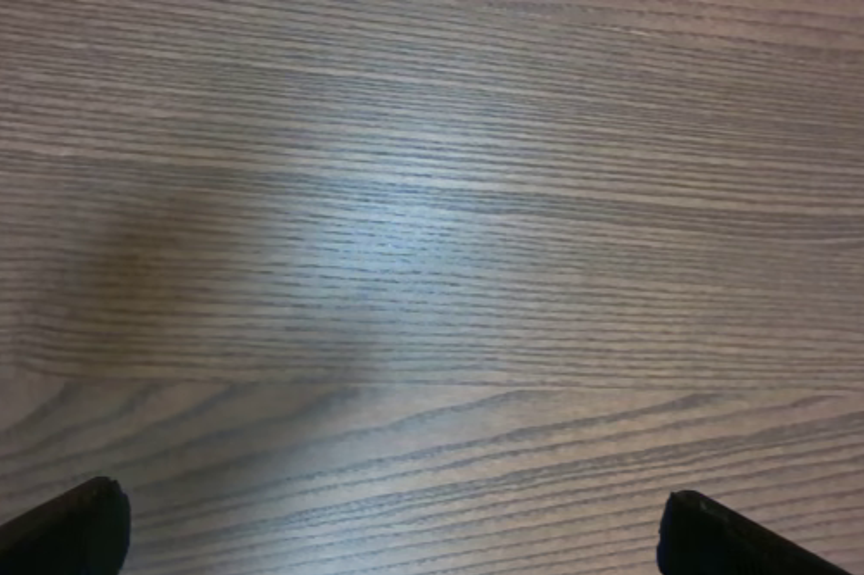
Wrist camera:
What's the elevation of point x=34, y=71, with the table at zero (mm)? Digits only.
0

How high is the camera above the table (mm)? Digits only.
246

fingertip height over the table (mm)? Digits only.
157

